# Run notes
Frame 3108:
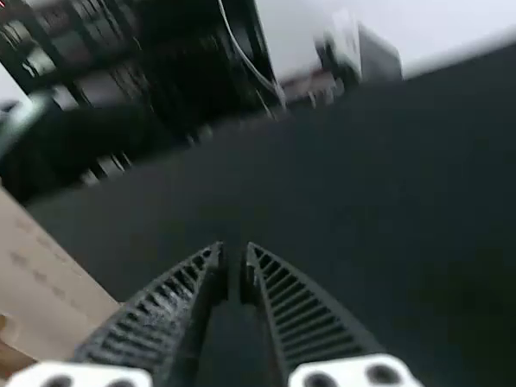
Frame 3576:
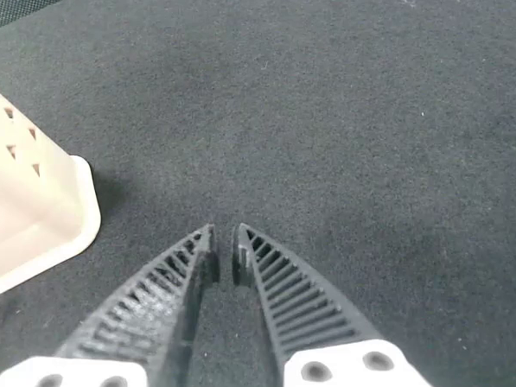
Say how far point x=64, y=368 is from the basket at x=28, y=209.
12.5 cm.

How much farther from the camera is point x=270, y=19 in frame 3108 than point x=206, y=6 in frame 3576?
104.6 cm.

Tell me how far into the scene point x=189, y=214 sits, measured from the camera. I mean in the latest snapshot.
20.3 cm.

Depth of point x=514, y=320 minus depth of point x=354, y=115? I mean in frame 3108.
-13.7 cm.

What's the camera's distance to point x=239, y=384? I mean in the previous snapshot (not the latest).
23.8 cm.

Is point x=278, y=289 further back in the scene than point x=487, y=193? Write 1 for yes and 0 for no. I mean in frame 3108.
0

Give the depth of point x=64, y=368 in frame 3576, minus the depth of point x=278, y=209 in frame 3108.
-24.0 cm.

